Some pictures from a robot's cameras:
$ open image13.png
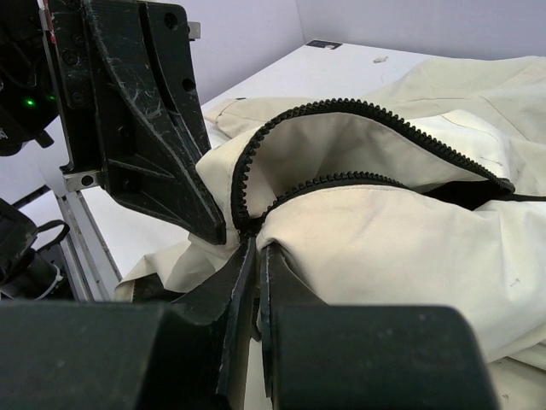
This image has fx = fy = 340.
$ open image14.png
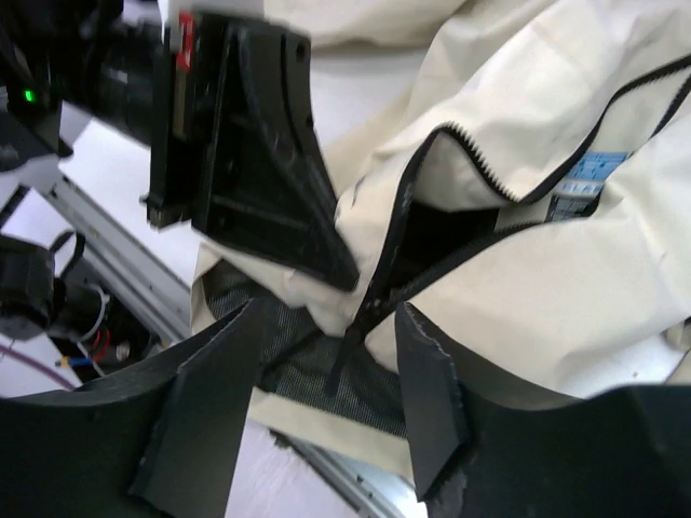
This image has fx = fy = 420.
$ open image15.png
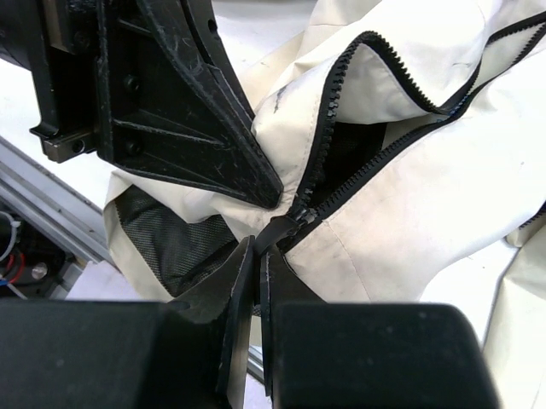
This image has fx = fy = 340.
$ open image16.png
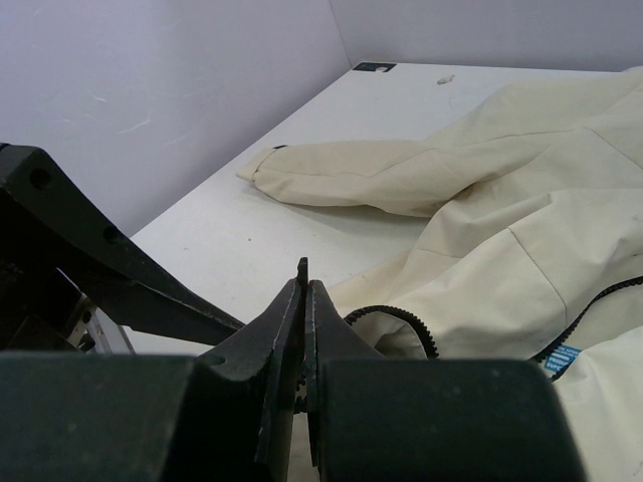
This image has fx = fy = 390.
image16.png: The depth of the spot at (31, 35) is 55.4 cm.
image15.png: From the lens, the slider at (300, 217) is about 14.5 cm away.
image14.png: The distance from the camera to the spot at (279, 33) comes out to 18.1 cm.
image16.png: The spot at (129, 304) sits 17.4 cm from the camera.
